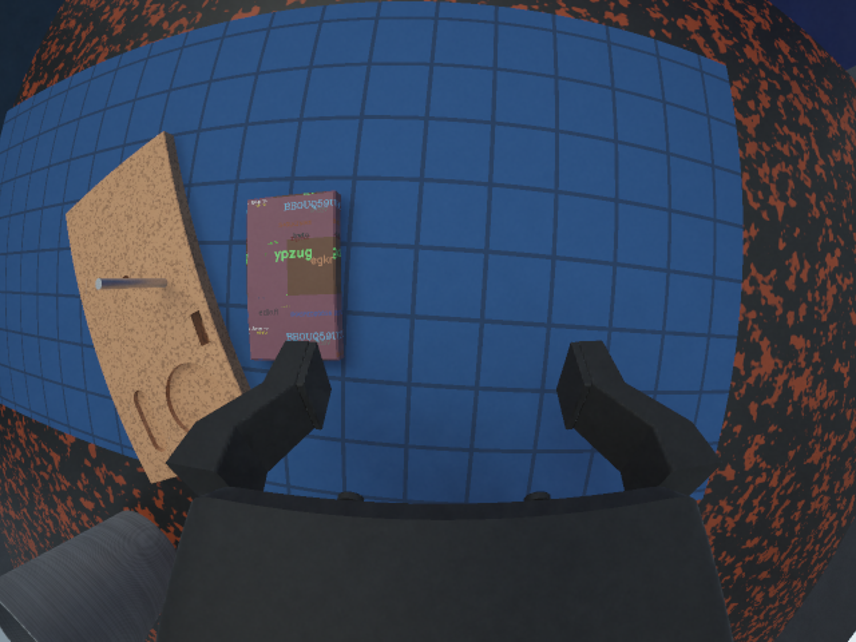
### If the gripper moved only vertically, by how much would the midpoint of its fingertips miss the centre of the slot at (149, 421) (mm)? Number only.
151

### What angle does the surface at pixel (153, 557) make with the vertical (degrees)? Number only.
6

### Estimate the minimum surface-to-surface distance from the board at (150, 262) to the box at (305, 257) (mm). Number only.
11

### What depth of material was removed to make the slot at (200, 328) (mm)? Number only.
7

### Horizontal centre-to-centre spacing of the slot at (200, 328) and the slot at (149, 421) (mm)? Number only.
62

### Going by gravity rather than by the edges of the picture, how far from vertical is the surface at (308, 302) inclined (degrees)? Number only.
90

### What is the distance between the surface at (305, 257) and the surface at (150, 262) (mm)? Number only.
82

